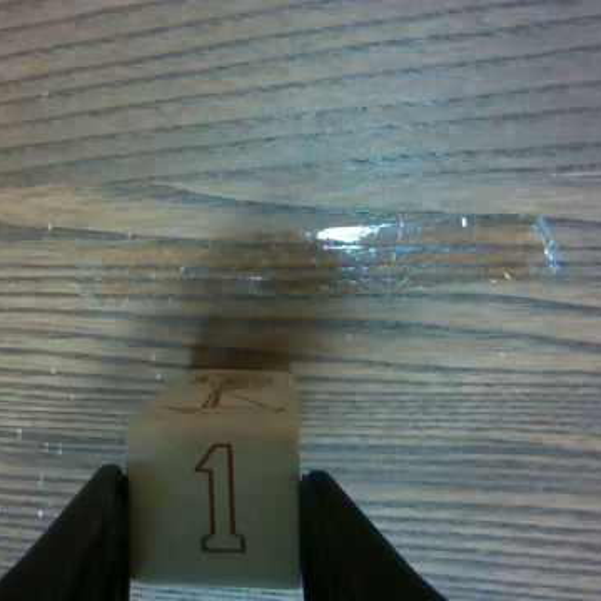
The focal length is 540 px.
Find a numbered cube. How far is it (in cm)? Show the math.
Pixel: (214, 434)
Opposite edges: (129, 479), (297, 479)
Apparent span = 297 − 129 = 168 px
True span ≈ 2.7 cm
Distance = focal length × true span / apparent span = 540 × 2.7 / 168 = 8.7 cm
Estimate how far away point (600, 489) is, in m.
0.14
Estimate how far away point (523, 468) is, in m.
0.14
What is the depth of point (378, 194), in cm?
14.7
